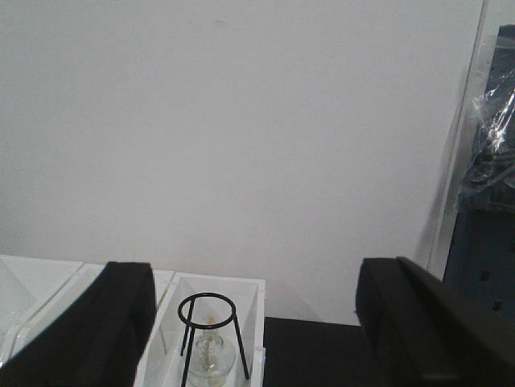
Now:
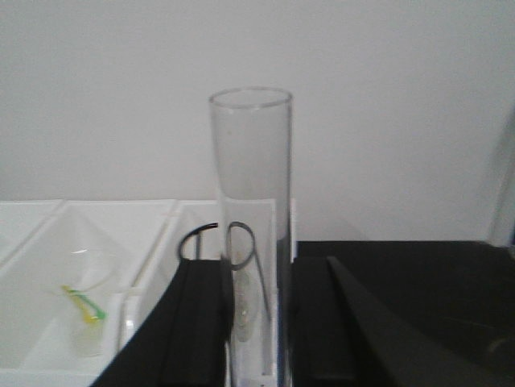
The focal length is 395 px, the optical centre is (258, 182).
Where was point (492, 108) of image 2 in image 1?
[410, 222]
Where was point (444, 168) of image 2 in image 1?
hidden
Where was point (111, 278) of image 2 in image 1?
hidden
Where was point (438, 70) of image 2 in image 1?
[372, 192]
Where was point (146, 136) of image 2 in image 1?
[155, 216]
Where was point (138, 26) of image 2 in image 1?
[165, 139]
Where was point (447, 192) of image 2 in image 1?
hidden
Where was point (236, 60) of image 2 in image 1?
[232, 169]
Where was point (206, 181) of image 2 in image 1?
[197, 255]
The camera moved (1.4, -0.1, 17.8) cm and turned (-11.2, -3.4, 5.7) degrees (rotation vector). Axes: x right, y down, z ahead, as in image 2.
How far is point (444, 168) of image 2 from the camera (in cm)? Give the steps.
Same point in image 1: hidden, so can't triangulate
Depth ≈ 54.3 cm
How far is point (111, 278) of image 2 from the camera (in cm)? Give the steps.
Same point in image 1: hidden, so can't triangulate
Depth ≈ 53.9 cm
